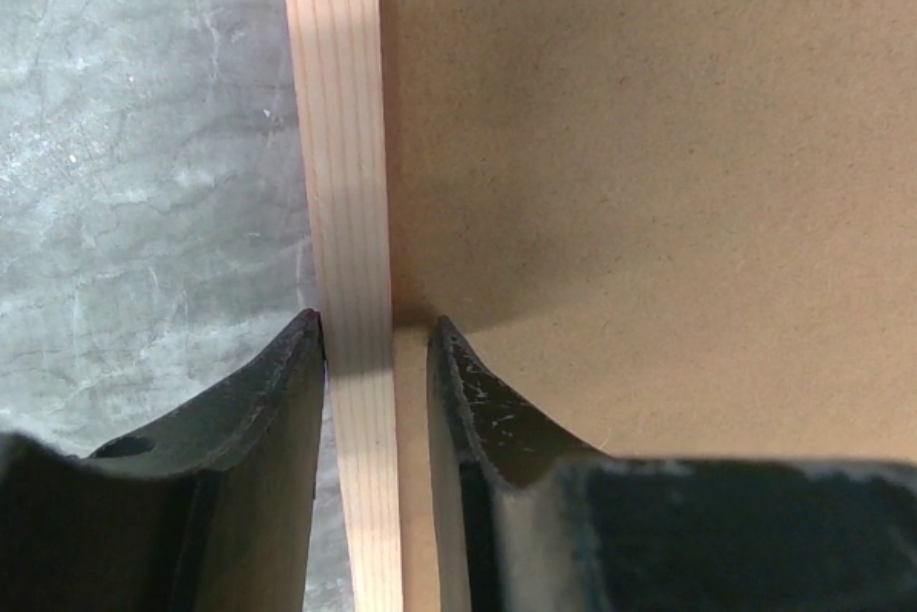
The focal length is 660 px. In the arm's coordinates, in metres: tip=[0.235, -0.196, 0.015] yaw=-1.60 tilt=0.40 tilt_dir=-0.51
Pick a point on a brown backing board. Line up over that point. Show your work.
Brown backing board: at (721, 68)
Where the gripper would land: (379, 325)
Error right in the picture: about 0.070 m
Error up in the picture: about 0.055 m
Picture right, in the arm's axes = (cos(yaw), sin(yaw)) = (cos(-1.60), sin(-1.60)) = (-0.029, -1.000)
Picture up, in the arm's axes = (-sin(yaw), cos(yaw)) = (1.000, -0.029)
Move = error right * picture right + error up * picture up = 0.070 * (-0.029, -1.000) + 0.055 * (1.000, -0.029) = (0.053, -0.072) m
Target = tip + move = (0.235, -0.196) + (0.053, -0.072) = (0.288, -0.268) m
Distance to move = sqrt(0.053^2 + (-0.072)^2) = 0.089 m
Lined up to begin with (within 0.02 m)? 0.089 >= 0.02, so no
